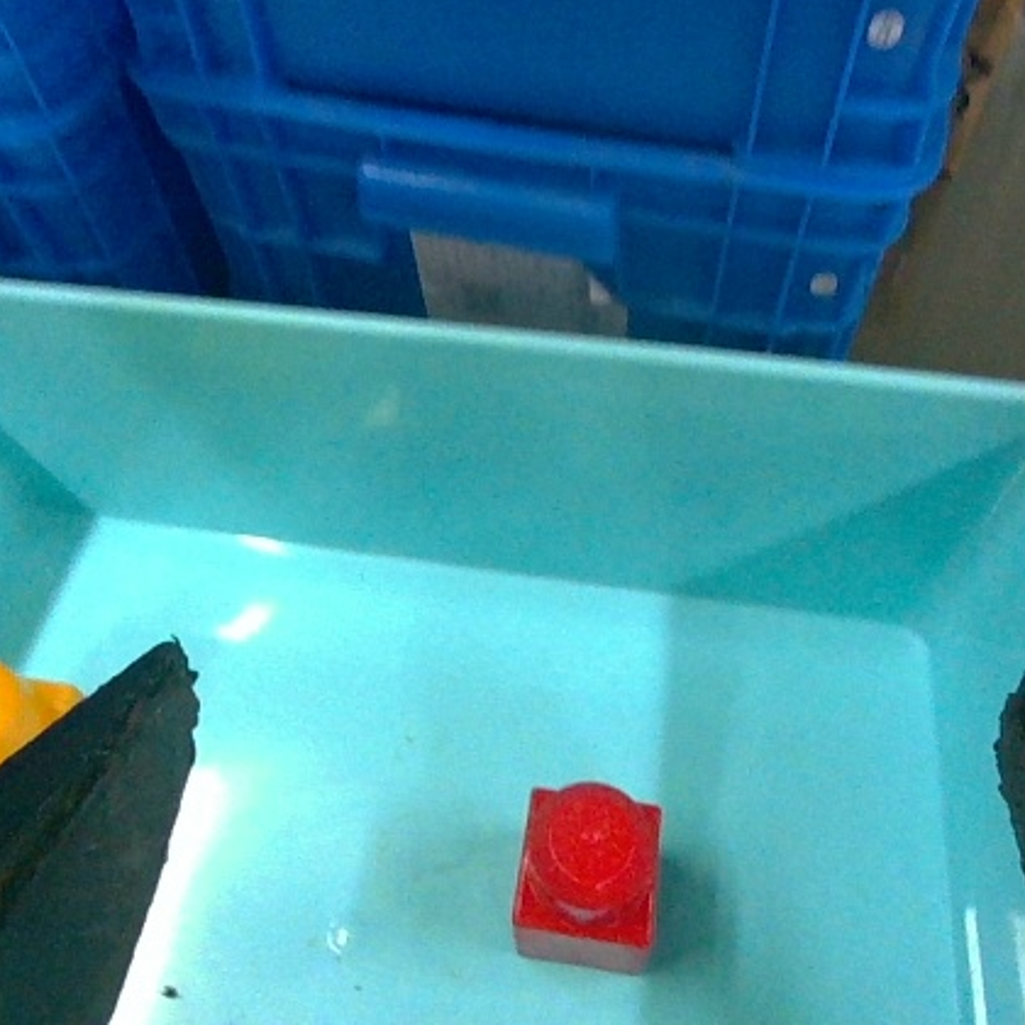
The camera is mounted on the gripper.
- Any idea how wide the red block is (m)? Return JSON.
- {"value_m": 0.031}
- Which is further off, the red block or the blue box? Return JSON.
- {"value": "blue box"}
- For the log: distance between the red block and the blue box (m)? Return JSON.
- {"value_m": 0.272}
